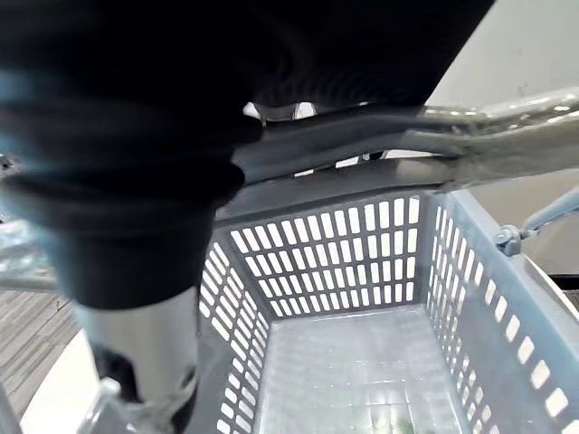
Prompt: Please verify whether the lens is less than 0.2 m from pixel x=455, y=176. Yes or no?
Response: Yes

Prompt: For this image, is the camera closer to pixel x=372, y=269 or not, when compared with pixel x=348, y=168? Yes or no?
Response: No

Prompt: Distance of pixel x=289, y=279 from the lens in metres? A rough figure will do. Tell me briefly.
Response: Somewhere near 0.36 m.

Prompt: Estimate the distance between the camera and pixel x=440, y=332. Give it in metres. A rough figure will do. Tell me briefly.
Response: 0.32 m.

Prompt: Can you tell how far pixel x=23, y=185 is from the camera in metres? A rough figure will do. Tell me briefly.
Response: Approximately 0.05 m.

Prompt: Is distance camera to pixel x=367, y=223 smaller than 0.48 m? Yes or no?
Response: Yes

